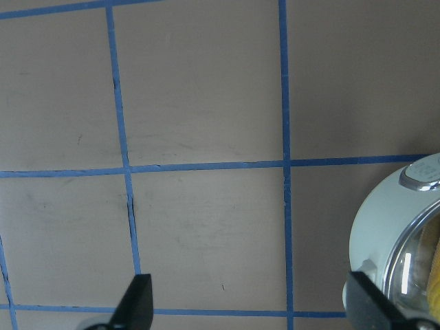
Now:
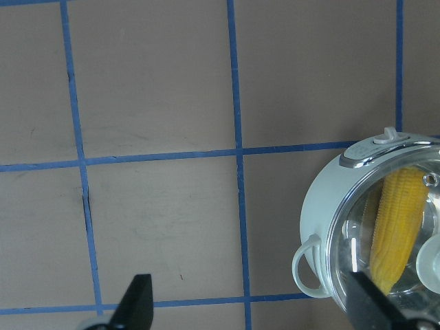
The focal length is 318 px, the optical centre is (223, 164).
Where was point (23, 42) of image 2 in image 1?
[70, 50]
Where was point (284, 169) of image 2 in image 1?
[335, 183]
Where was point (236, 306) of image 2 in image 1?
[278, 320]
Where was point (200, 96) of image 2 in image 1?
[247, 104]
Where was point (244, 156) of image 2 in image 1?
[292, 168]
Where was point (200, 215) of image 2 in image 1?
[243, 227]
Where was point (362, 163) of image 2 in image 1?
[429, 186]
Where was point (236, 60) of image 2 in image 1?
[286, 66]
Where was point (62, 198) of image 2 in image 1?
[107, 204]
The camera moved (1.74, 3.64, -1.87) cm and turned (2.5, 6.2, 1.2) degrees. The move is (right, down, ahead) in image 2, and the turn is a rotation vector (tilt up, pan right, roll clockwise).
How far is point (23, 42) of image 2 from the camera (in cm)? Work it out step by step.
Match in image 1: (70, 50)
Lens distortion: small
With the camera's turn undone = (70, 50) rotated by (-2.5, -6.2, -1.2) degrees = (25, 63)
Shift in y = 63 - 42 = 21 px
Pixels from centre = 63 - 164 = -101 px
Depth = (focal length · move down - pixels from centre · move ahead) / shift = (318 · 3.64 - (-101) · (-1.87)) / 21 = (1157.52 - 188.87) / 21 = 968.65 / 21 = 46.1 cm
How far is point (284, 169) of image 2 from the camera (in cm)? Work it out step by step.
Match in image 1: (335, 183)
Lens distortion: small
With the camera's turn undone = (335, 183) rotated by (-2.5, -6.2, -1.2) degrees = (298, 194)
Shift in y = 194 - 169 = 25 px
Pixels from centre = 194 - 164 = 30 px
Depth = (focal length · move down - pixels from centre · move ahead) / shift = (318 · 3.64 - 30 · (-1.87)) / 25 = (1157.52 - (-56.1)) / 25 = 1213.62 / 25 = 48.5 cm
